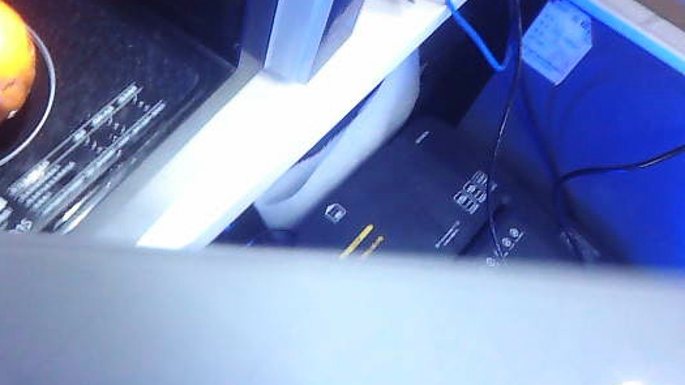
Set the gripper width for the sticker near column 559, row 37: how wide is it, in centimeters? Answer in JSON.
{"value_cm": 6.9}

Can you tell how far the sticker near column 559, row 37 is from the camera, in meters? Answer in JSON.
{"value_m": 0.687}

